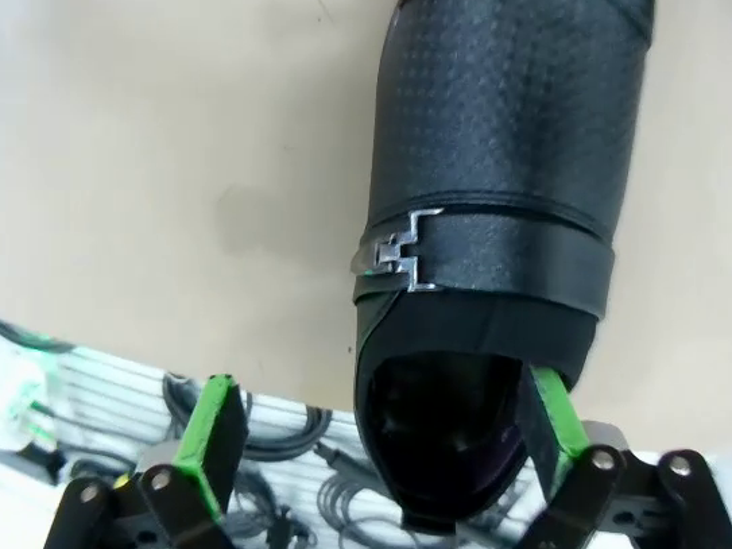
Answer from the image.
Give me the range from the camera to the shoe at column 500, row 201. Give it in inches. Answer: That's 4.9 in.
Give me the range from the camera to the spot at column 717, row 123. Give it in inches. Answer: That's 6.8 in.
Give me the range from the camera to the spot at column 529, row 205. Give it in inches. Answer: That's 4.9 in.
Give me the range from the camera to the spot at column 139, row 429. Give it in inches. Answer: That's 21.9 in.
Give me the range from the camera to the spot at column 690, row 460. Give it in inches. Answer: That's 3.2 in.
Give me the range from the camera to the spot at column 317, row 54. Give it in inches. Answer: That's 7.1 in.
